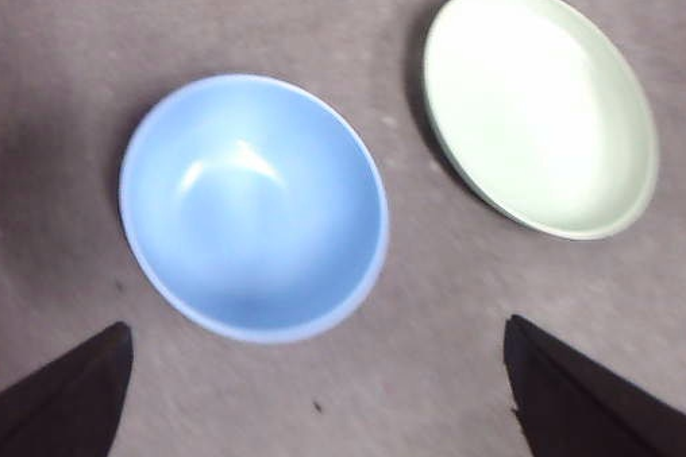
### Does the bowl seen at [254, 206] surpass 60 millimetres in width?
yep

### Given the plate seen at [540, 108] and the bowl seen at [254, 206], return the one closer to the camera.
the bowl

